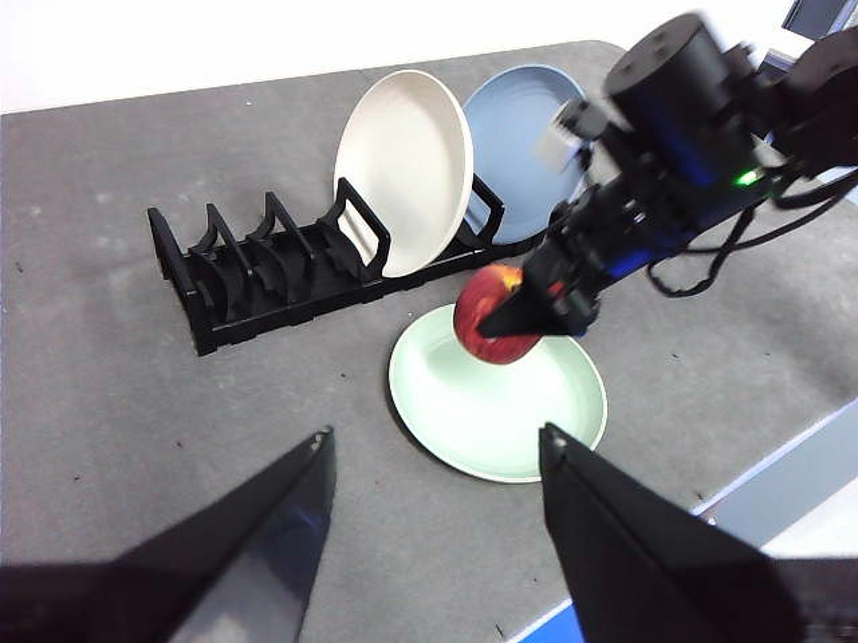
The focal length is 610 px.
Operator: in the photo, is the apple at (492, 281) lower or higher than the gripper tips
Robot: The apple at (492, 281) is higher in the photo.
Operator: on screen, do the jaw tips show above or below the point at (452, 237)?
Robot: In the picture, the jaw tips are below the point at (452, 237).
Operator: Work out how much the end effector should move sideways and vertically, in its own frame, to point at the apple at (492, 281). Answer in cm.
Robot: Go 4.3cm right and 6.9cm down.
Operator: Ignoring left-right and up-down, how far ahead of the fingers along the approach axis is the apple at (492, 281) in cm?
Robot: Approx. 35.4cm.
